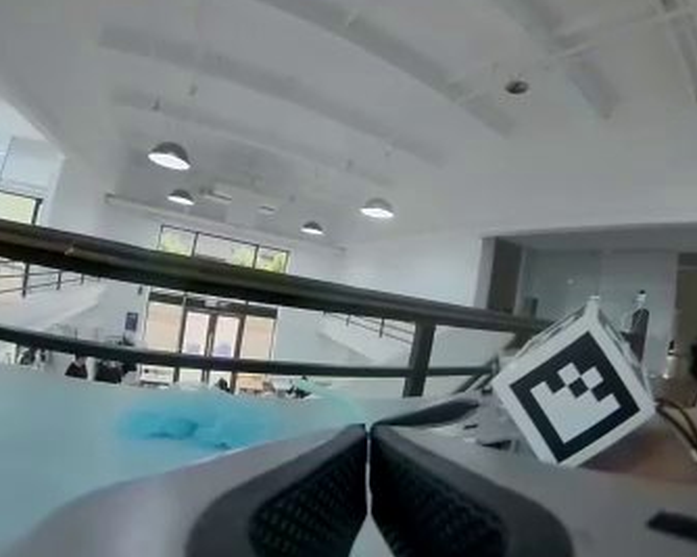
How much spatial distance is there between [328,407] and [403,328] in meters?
5.86

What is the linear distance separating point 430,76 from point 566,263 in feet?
13.77

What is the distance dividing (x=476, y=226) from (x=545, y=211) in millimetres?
1253

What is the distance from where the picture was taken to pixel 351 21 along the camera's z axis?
9.830ft

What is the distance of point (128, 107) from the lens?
4.65 m

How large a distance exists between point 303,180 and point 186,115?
9.281 ft

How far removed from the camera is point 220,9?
9.529 ft

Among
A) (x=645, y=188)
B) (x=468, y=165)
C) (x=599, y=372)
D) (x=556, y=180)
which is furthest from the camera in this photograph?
(x=468, y=165)

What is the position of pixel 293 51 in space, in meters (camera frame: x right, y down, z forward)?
(-0.751, -2.985, 3.592)

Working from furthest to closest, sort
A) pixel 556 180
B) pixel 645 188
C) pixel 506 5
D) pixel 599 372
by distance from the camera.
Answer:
pixel 556 180, pixel 645 188, pixel 506 5, pixel 599 372

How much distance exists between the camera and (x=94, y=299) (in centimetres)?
620.7

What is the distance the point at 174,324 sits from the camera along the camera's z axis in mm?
7956

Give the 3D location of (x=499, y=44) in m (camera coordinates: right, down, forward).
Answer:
(1.662, -2.610, 2.806)

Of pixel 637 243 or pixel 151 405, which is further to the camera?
pixel 637 243

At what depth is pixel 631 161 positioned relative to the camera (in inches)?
114.77

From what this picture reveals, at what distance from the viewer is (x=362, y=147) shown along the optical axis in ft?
18.80

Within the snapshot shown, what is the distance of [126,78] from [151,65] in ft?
2.50

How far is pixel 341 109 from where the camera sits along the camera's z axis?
4.76m

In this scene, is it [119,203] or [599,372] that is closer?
[599,372]

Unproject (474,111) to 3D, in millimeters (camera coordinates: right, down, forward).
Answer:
(1780, -2381, 3975)

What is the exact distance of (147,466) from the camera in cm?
33.4

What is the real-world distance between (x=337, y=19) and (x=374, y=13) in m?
0.44
